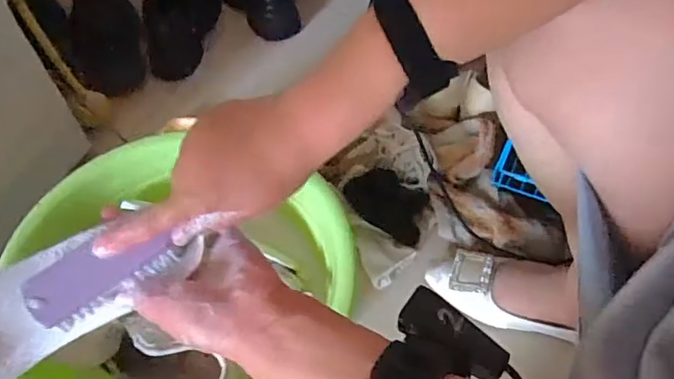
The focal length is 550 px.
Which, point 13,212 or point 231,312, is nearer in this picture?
point 231,312

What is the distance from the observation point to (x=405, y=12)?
1.020ft

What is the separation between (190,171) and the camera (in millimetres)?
359

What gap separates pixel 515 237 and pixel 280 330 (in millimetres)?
441

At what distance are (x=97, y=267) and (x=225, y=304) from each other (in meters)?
0.092

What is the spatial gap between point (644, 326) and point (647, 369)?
0.082 ft

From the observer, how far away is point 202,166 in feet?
1.157

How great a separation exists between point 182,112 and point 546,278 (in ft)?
1.947

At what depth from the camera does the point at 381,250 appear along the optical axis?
697 mm

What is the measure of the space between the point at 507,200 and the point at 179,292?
492 millimetres

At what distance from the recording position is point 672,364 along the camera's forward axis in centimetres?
31.5

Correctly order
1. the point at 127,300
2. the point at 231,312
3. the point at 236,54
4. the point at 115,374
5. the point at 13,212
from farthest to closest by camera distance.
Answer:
the point at 236,54
the point at 13,212
the point at 115,374
the point at 127,300
the point at 231,312

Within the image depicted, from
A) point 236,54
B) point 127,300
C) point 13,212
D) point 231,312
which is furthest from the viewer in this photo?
point 236,54

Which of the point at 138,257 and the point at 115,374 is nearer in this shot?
the point at 138,257

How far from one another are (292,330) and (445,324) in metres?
0.095

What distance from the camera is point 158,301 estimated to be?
36.3cm

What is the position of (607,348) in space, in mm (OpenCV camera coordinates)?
(163, 95, 329)

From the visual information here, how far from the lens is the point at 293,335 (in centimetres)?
32.4

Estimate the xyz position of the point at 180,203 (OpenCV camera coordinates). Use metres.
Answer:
(-0.101, 0.009, 0.352)

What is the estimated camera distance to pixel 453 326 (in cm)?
33.6

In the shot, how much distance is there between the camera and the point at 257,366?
1.100ft

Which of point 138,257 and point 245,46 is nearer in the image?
point 138,257

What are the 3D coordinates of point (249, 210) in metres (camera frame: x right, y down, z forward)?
(-0.058, 0.014, 0.364)
